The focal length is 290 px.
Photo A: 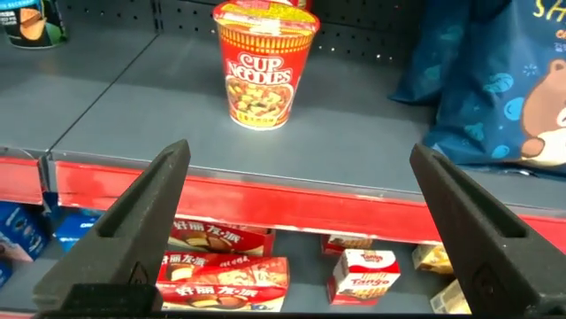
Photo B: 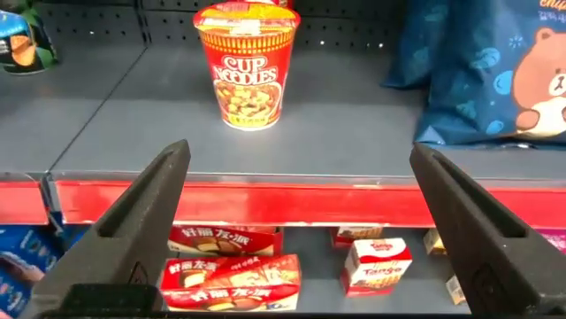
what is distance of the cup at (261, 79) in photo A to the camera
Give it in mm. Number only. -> 256
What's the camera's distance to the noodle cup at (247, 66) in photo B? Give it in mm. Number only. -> 247
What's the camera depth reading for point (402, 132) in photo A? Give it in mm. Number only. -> 331
